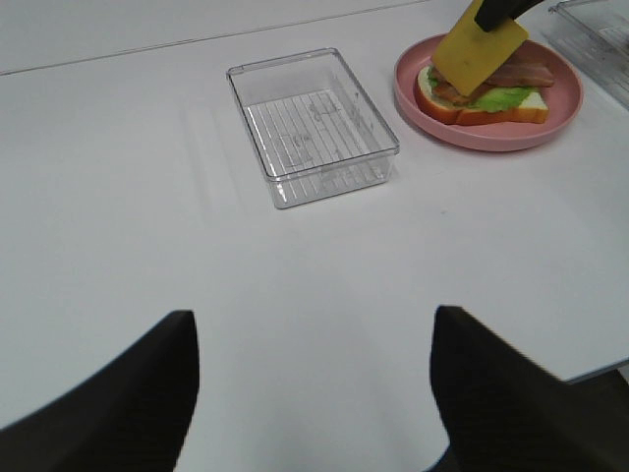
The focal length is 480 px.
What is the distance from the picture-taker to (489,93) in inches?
21.45

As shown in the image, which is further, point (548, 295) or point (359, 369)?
point (548, 295)

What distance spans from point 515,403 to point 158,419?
2.51 inches

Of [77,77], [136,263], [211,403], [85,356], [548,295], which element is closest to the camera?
[211,403]

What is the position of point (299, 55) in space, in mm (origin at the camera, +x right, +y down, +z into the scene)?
(-16, -185, 566)

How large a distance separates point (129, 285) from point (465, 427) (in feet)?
1.229

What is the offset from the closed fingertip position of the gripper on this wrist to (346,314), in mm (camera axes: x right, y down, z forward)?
(28, 51, 279)

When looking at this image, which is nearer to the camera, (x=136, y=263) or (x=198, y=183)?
(x=136, y=263)

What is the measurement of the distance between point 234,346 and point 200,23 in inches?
20.51

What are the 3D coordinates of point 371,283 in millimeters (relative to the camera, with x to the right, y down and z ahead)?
(50, 60, 418)

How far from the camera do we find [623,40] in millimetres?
651

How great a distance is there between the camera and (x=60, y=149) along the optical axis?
54.1 centimetres

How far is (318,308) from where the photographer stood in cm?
40.3

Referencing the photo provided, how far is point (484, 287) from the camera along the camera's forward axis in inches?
16.31

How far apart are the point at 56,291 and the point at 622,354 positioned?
1.512 ft

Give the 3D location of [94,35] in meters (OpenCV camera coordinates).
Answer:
(-0.311, -0.255, 0.700)

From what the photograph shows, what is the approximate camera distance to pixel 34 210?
1.580 feet

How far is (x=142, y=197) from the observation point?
1.614ft

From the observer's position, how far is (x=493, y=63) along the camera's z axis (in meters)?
0.486

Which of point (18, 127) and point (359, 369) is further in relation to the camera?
point (18, 127)

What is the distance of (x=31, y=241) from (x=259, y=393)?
0.266m

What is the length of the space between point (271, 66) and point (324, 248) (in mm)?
242

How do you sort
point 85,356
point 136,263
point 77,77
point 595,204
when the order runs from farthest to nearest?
point 77,77
point 595,204
point 136,263
point 85,356

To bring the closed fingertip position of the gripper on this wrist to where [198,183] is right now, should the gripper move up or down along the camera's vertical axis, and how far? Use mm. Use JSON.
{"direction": "up", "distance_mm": 64}

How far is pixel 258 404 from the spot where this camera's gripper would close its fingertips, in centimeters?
25.8

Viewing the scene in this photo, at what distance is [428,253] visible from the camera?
1.442ft

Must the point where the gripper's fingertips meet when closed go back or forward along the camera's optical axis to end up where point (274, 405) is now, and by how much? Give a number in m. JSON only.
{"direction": "forward", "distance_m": 0.231}
